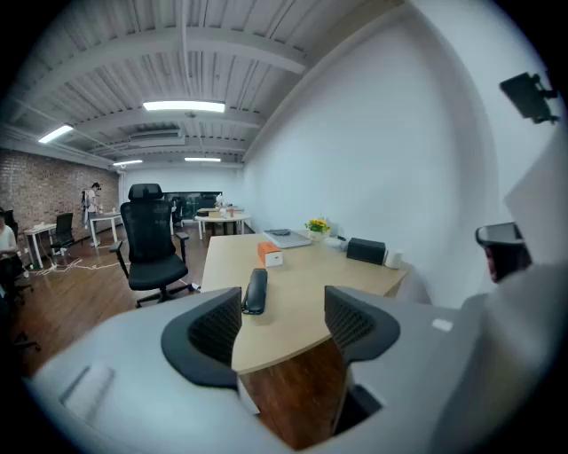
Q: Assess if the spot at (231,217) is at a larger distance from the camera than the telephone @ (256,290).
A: yes
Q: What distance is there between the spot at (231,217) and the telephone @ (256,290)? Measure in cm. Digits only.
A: 185
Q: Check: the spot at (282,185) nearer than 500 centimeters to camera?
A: yes
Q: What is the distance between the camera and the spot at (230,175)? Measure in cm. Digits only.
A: 501
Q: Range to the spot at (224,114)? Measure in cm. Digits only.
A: 214
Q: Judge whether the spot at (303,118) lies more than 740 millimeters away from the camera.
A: yes
